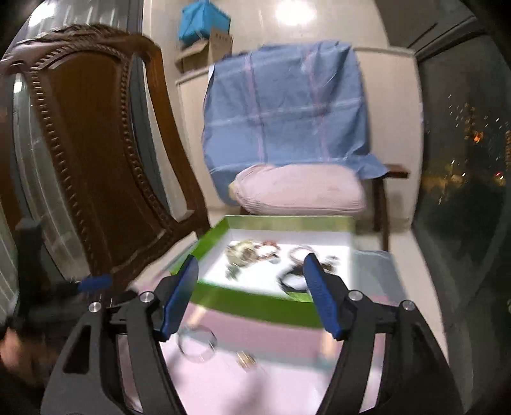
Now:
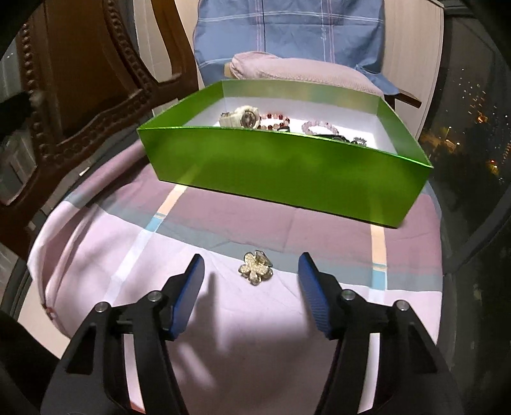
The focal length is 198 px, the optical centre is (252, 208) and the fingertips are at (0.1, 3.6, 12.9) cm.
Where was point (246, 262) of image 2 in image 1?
[238, 357]
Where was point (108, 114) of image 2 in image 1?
[144, 251]
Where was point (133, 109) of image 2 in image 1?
[162, 246]
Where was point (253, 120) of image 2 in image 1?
[252, 254]
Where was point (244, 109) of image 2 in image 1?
[244, 247]
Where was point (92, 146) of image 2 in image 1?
[135, 273]
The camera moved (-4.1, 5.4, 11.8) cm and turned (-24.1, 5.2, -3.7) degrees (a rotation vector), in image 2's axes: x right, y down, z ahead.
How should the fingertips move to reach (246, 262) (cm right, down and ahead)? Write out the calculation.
In image 1: (238, 357)
Lens distortion: too large to triangulate
Depth ≈ 13.5 cm
Right of the camera = (x - centre x) · depth / focal length = (246 - 252) · 13.5 / 198 = -0.4 cm
Down from the camera = (y - centre y) · depth / focal length = (262 - 208) · 13.5 / 198 = 3.7 cm
From the fingertips = (right, down, depth) - fingertips = (-0.4, 3.7, 13.5) - (0.1, 3.6, 12.9) = (-0.5, 0.1, 0.6) cm
Between the fingers? maybe
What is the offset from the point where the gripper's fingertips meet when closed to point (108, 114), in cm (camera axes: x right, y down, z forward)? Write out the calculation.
In image 1: (144, 251)
Lens distortion: too large to triangulate
Depth ≈ 18.2 cm
Right of the camera ≈ -18.6 cm
Down from the camera ≈ -12.1 cm
From the fingertips = (right, down, depth) - fingertips = (-18.6, -12.1, 18.2) - (0.1, 3.6, 12.9) = (-18.7, -15.7, 5.3) cm
Between the fingers? no
